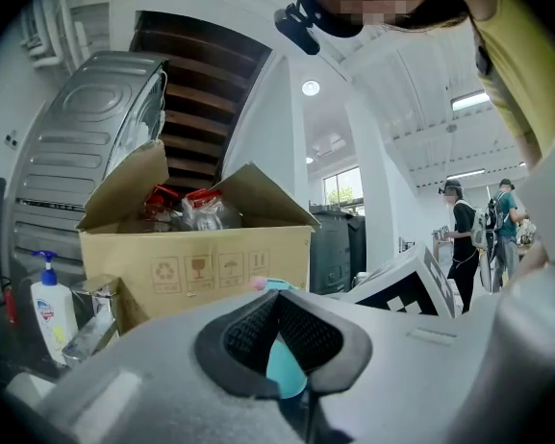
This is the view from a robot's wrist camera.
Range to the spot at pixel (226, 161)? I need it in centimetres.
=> 205.5 cm
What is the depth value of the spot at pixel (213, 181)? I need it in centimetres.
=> 190.3 cm
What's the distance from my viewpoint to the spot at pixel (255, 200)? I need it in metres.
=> 0.446 m
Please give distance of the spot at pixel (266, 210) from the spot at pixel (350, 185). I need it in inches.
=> 264.6 in
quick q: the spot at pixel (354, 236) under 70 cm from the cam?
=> no
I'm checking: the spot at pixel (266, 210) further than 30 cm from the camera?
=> yes
